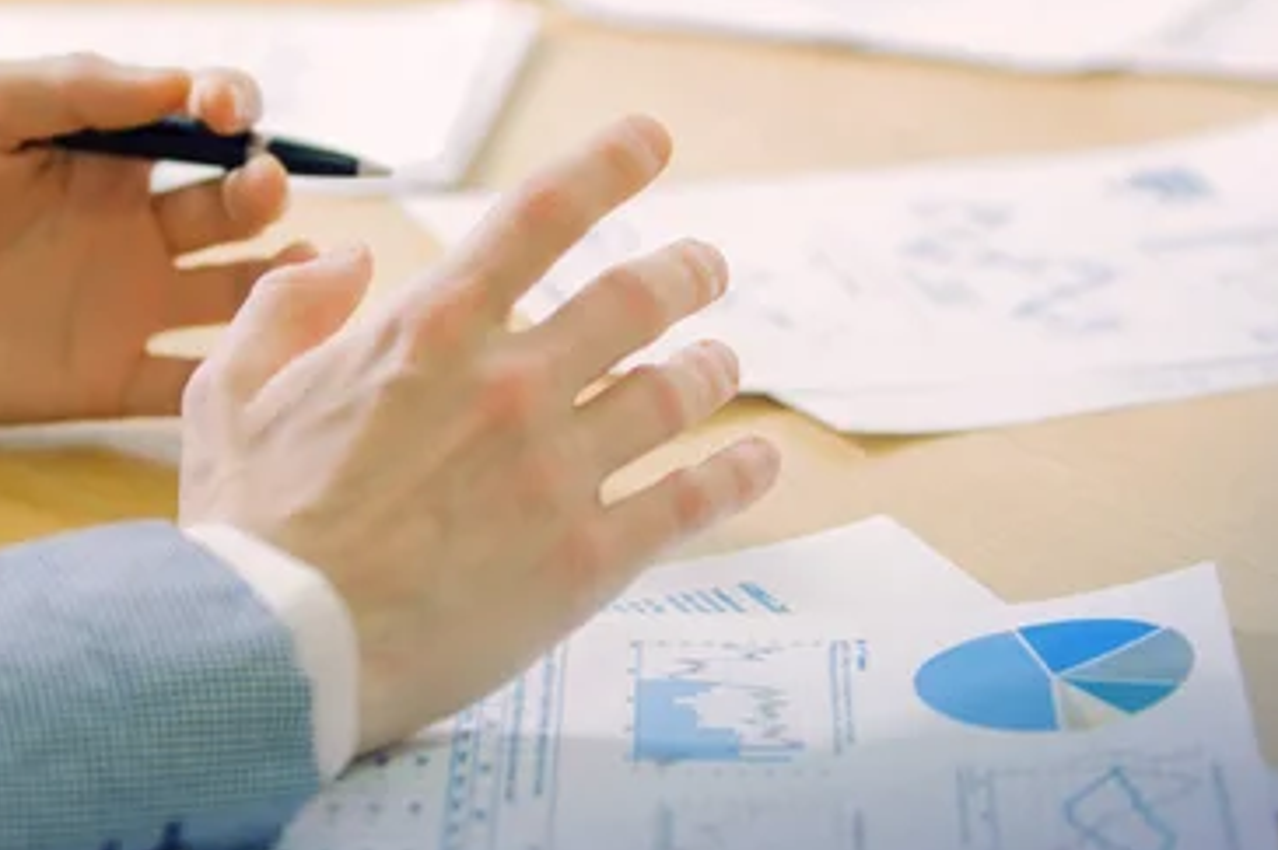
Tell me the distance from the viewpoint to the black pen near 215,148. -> 1.079 m.
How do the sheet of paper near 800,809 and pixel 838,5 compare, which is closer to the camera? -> The sheet of paper near 800,809.
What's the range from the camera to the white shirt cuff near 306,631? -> 0.869 m.
